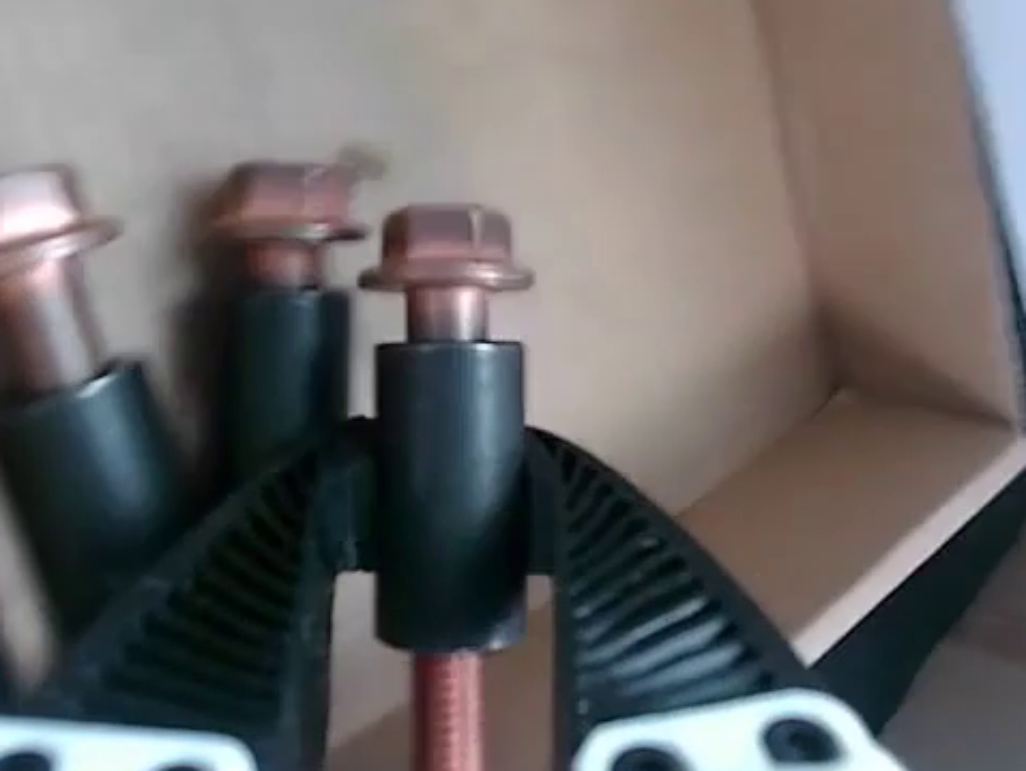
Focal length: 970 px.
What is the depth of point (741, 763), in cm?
7.8
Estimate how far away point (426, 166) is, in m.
0.15
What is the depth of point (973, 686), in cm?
21.9
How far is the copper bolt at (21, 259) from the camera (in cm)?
11.6
